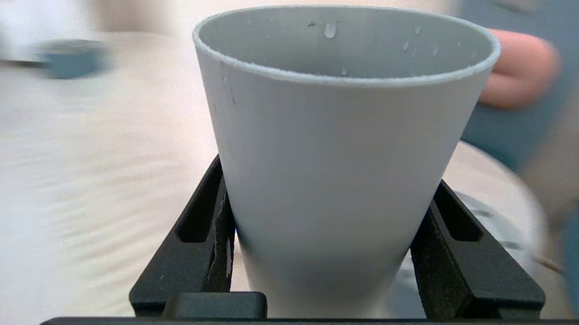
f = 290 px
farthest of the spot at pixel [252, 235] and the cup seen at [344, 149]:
the spot at pixel [252, 235]
